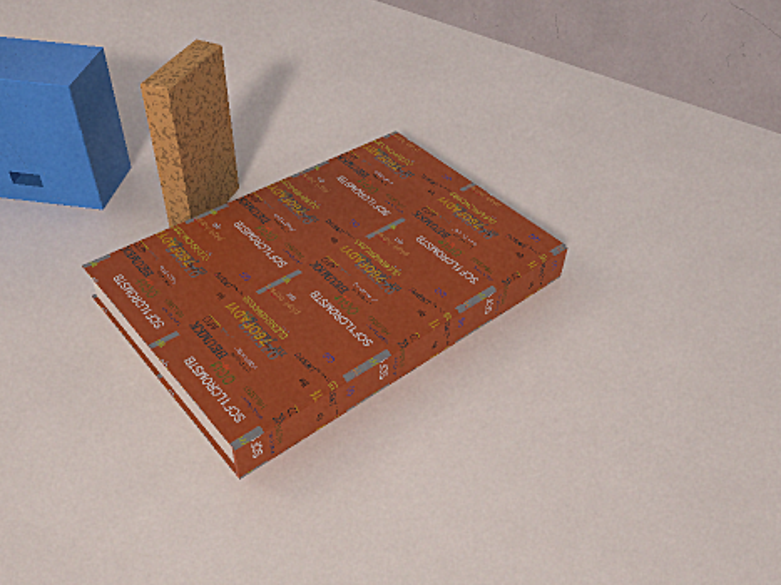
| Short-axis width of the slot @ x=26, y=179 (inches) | 0.3 |
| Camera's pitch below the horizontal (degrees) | 44 |
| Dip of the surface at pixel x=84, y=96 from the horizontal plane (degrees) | 90 |
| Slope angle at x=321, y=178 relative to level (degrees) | 0 |
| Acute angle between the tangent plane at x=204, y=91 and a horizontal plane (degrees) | 90 |
